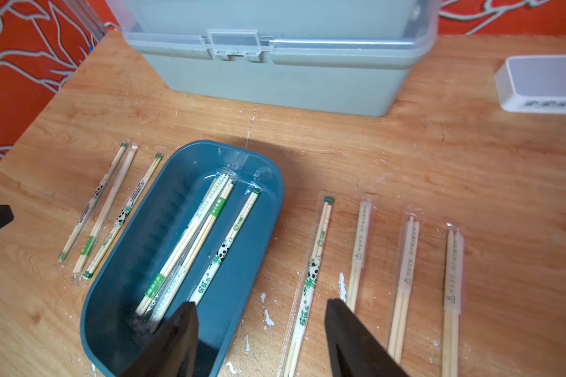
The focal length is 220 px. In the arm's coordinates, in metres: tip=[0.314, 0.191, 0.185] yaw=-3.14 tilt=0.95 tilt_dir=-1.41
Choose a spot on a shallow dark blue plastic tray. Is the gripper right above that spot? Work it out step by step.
Shallow dark blue plastic tray: at (155, 227)
Spot straight below the gripper: (294, 309)
Error right in the picture ≈ -0.178 m
Error up in the picture ≈ 0.089 m
Picture right, in the arm's axes = (cos(yaw), sin(yaw)) = (cos(-3.14), sin(-3.14)) = (-1.000, -0.002)
Picture up, in the arm's axes = (-sin(yaw), cos(yaw)) = (0.002, -1.000)
Move = error right * picture right + error up * picture up = -0.178 * (-1.000, -0.002) + 0.089 * (0.002, -1.000) = (0.178, -0.089) m
New position = tip + move = (0.314, 0.191) + (0.178, -0.089) = (0.492, 0.102) m
Distance to move = sqrt(0.178^2 + (-0.089)^2) = 0.199 m
Lined up (within 0.02 m)? 0.199 >= 0.02, so no
